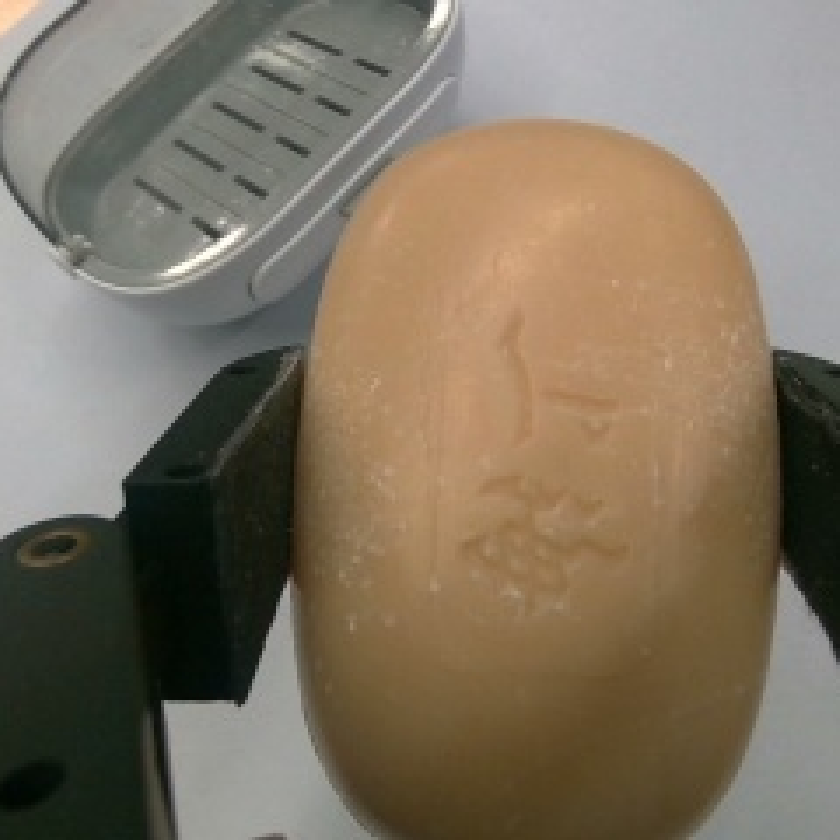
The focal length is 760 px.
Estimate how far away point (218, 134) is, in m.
0.22
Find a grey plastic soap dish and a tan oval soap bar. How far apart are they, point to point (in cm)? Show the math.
Grey plastic soap dish: pixel (201, 117), depth ≈ 22.8 cm
Tan oval soap bar: pixel (540, 498), depth ≈ 8.2 cm
Offset in the image plane ≈ 13.5 cm
Depth offset = 22.8 − 8.2 = 14.6 cm
Total distance = √(offset in the image plane² + depth offset²) = √(13.5² + 14.6²) = 19.9 cm
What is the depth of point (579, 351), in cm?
8.7
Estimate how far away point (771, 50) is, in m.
0.25
